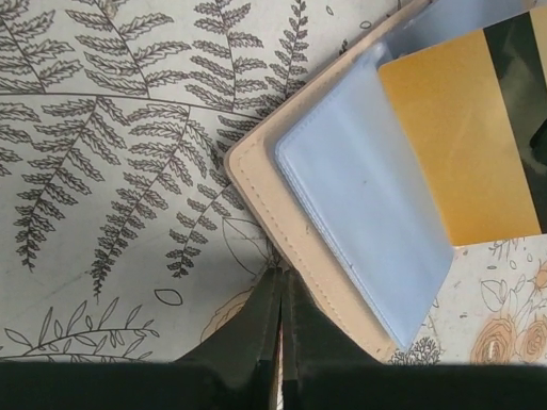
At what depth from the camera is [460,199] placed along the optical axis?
0.17 meters

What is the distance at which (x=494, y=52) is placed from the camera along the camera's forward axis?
139 mm

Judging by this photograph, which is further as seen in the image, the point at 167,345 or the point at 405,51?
the point at 405,51

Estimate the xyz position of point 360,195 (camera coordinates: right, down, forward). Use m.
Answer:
(0.029, -0.003, 0.150)

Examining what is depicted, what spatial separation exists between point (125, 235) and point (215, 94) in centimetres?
4.7

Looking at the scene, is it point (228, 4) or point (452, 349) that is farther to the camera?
point (452, 349)

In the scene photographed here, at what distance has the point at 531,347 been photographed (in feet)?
0.82

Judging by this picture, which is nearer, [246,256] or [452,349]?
[246,256]

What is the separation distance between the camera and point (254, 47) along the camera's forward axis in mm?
137

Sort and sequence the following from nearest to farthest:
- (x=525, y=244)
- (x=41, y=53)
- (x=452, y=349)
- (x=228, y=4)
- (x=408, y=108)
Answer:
(x=41, y=53) → (x=228, y=4) → (x=408, y=108) → (x=452, y=349) → (x=525, y=244)

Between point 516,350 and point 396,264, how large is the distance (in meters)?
0.14

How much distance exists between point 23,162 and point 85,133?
0.02 m

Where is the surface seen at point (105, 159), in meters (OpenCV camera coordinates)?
(-0.043, -0.012, 0.119)

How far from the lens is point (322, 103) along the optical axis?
0.14 metres

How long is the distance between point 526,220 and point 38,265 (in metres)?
0.16

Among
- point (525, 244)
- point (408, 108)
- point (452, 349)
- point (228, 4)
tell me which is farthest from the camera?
point (525, 244)

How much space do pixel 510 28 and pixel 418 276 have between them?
0.09 metres

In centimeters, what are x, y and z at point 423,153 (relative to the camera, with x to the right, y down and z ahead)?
(5.5, -1.9, 16.7)

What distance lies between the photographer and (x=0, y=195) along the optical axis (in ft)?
0.35

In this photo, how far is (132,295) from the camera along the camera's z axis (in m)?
0.13

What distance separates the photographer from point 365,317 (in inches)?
6.09

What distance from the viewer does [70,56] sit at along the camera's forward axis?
11.3cm
